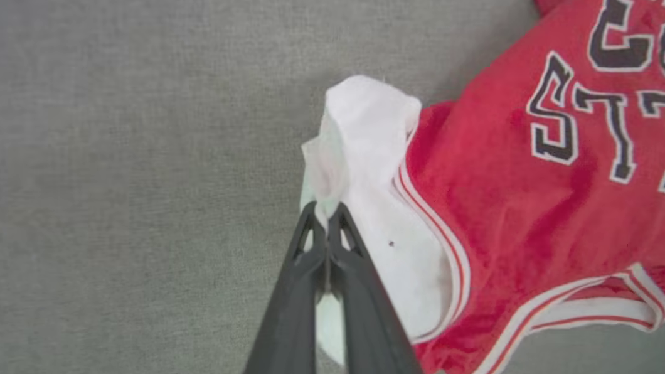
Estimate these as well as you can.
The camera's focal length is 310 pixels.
Depth reading at the garment located at column 556, row 185? Use a full sentence. Answer: From the viewpoint of this photo, the garment located at column 556, row 185 is 16.2 centimetres away.
Let me know the depth of pixel column 161, row 46. Use a full sentence. Answer: From the viewpoint of this photo, pixel column 161, row 46 is 17.0 centimetres away.
I want to know how far pixel column 261, row 247 is from the camera. Use a full sentence. Answer: Measured from the camera, pixel column 261, row 247 is 17.9 centimetres away.
